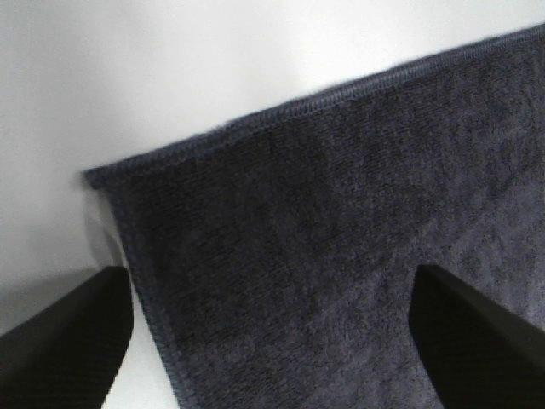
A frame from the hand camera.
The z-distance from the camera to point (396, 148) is 0.18 m.
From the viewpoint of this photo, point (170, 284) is 0.13 m away.
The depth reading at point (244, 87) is 0.14 m.
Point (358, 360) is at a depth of 0.18 m.
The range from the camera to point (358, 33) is 0.16 m.
